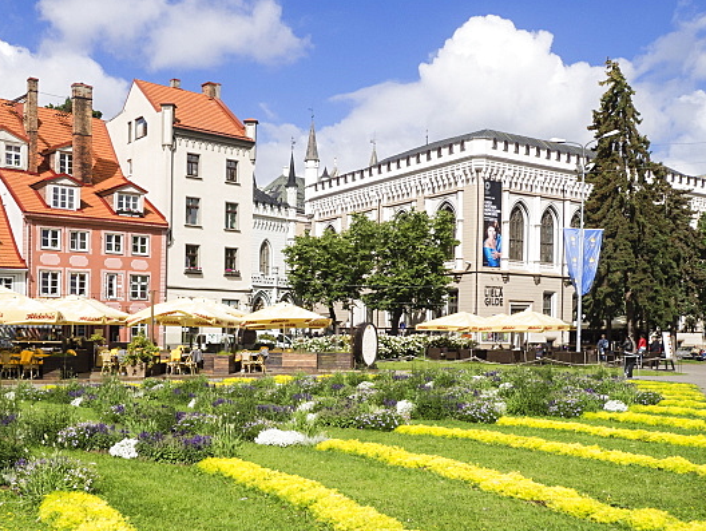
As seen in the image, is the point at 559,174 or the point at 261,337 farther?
the point at 559,174

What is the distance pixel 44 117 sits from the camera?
48.6 m

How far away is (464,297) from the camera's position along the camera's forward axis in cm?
5989

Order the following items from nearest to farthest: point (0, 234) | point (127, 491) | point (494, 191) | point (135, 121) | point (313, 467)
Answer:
point (127, 491) < point (313, 467) < point (0, 234) < point (135, 121) < point (494, 191)

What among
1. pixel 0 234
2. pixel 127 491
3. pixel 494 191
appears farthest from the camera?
pixel 494 191

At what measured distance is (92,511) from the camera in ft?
23.1

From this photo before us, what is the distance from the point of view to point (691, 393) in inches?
888

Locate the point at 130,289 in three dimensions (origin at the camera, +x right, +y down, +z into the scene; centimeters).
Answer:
(-1342, 141, 4449)

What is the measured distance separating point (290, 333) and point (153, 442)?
4153cm

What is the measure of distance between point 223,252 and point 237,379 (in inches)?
962

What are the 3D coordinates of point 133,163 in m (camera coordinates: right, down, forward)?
(-14.61, -6.74, 49.68)

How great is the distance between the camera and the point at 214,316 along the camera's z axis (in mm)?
29163

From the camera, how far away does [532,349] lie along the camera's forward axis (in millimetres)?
45398

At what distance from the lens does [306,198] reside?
7565cm

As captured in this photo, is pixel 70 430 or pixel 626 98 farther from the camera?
pixel 626 98

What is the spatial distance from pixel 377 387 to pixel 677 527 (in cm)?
1046

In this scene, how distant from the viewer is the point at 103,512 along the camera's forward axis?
7.00 meters

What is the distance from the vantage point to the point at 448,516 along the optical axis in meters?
7.84

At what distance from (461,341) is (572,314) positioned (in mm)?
20147

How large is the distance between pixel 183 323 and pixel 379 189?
40.5 meters

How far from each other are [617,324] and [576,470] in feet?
181

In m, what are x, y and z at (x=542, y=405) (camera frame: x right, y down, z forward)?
(4.08, 3.11, 17.13)

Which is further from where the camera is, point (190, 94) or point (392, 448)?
point (190, 94)
